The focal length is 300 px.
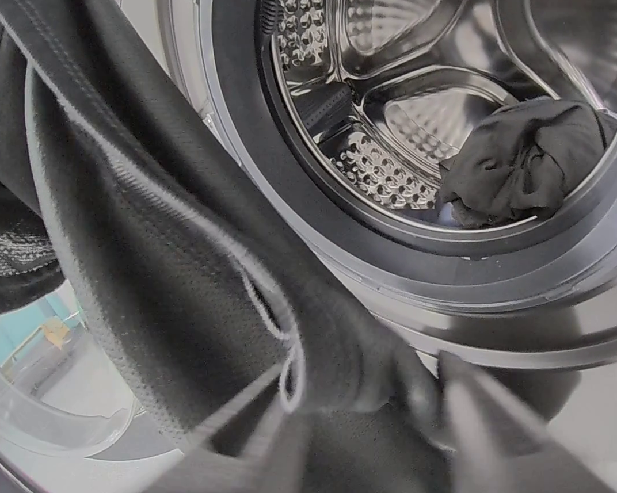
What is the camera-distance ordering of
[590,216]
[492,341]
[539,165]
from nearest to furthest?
[590,216]
[539,165]
[492,341]

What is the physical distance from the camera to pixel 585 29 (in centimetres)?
18.5

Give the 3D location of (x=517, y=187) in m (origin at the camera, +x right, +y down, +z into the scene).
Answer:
(0.153, -0.040, 0.183)

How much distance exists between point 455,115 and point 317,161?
0.243 meters

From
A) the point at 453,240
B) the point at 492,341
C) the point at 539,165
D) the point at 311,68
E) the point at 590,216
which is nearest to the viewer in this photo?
the point at 590,216

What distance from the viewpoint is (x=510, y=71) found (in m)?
0.274

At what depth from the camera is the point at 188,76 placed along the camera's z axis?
267 millimetres

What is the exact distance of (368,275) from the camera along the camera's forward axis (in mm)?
269

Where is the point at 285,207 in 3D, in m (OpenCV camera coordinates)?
(-0.023, -0.037, 0.287)

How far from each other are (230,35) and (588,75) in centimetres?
39.4

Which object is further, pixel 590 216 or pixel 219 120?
pixel 219 120

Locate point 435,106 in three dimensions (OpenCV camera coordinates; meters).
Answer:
(0.188, -0.211, 0.391)

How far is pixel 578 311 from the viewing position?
13.9cm

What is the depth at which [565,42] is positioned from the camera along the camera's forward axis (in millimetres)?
209

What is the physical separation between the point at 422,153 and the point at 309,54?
0.821 ft

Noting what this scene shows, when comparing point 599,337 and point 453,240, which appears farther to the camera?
point 453,240

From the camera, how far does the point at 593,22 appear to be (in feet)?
0.570

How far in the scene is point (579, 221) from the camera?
0.469 ft

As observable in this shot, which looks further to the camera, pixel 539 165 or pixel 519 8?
pixel 519 8

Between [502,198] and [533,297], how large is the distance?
0.083 m

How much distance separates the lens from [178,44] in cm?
24.5

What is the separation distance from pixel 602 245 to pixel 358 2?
0.452 m

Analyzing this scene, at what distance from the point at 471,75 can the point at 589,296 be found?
0.327 metres
